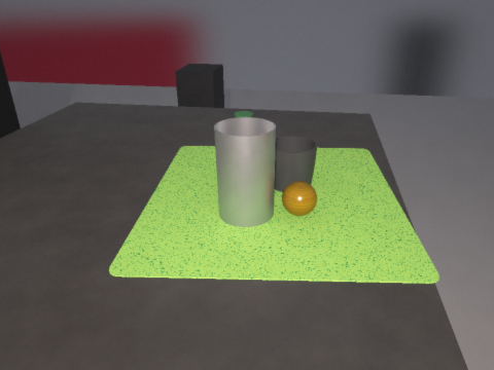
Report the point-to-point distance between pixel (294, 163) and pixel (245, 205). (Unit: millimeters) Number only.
128
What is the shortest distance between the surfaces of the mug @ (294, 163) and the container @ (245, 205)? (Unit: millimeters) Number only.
42
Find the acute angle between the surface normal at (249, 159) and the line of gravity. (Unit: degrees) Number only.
90
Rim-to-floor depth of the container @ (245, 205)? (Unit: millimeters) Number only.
131
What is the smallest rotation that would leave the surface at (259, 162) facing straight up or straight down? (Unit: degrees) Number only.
89
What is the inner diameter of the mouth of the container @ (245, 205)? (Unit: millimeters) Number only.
81
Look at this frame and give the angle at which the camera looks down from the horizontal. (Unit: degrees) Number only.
26
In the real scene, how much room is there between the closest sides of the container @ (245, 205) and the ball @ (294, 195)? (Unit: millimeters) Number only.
12
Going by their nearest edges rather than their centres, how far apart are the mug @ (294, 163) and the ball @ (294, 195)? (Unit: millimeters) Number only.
39
